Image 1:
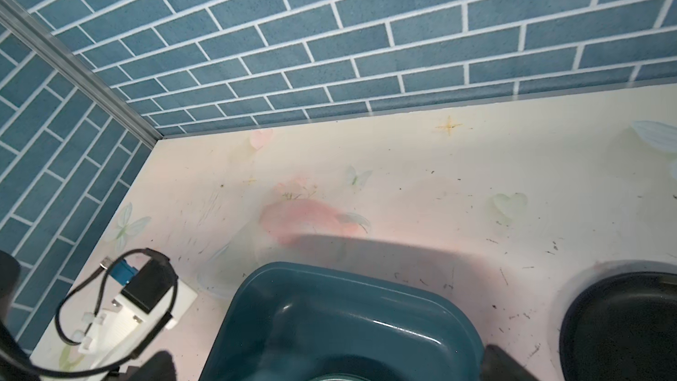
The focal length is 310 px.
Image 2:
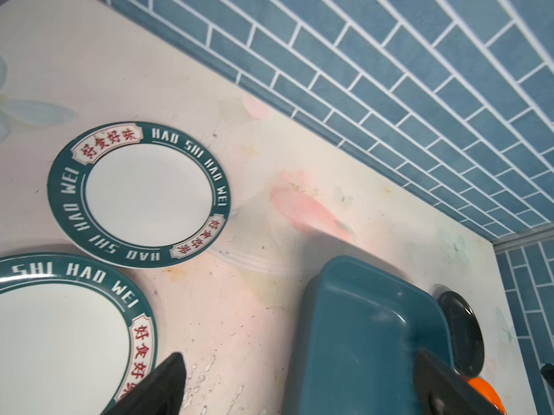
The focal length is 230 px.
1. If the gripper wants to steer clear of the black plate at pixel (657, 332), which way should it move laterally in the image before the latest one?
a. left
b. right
a. left
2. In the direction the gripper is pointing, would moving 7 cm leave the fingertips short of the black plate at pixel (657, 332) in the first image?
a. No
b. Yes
b. Yes
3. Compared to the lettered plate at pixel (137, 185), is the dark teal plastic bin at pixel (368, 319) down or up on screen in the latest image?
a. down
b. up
a. down
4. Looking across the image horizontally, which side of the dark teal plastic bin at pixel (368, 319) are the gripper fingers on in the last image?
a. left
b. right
a. left
